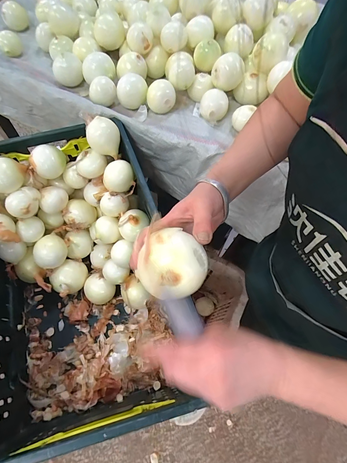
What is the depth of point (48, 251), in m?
0.596
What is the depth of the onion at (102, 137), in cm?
55.4
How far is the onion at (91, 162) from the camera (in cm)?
58.1
